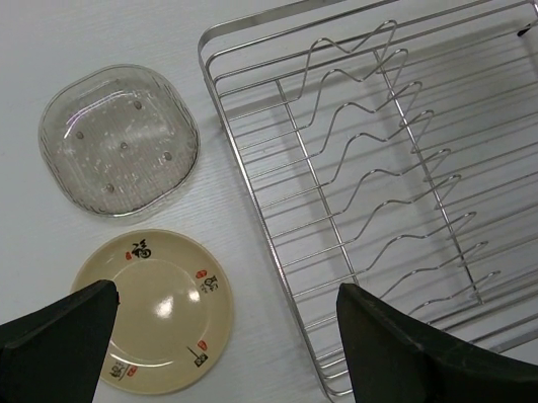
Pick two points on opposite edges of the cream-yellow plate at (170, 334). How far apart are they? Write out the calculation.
Physical size ≈ 15.1 cm
Edge pixels: (133, 232), (183, 386)
Apparent size = sqrt((183 - 133)^2 + (386 - 232)^2) = 162 px
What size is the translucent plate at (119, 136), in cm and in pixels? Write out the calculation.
Physical size ≈ 14.5 cm
Edge pixels: (55, 177), (182, 101)
Apparent size = sqrt((182 - 55)^2 + (177 - 101)^2) = 148 px
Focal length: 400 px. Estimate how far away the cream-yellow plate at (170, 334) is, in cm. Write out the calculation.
Distance = focal length * physical size / apparent size = 400 * 15.1 / 162 = 37.3 cm
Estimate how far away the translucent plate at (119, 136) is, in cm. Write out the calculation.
Distance = focal length * physical size / apparent size = 400 * 14.5 / 148 = 39.2 cm
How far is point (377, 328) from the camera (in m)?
0.104
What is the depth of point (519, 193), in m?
0.424
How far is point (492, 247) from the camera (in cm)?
41.5
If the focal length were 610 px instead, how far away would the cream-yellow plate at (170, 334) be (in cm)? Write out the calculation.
Distance = focal length * physical size / apparent size = 610 * 15.1 / 162 = 56.9 cm
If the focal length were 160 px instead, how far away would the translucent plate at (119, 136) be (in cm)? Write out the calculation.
Distance = focal length * physical size / apparent size = 160 * 14.5 / 148 = 15.7 cm
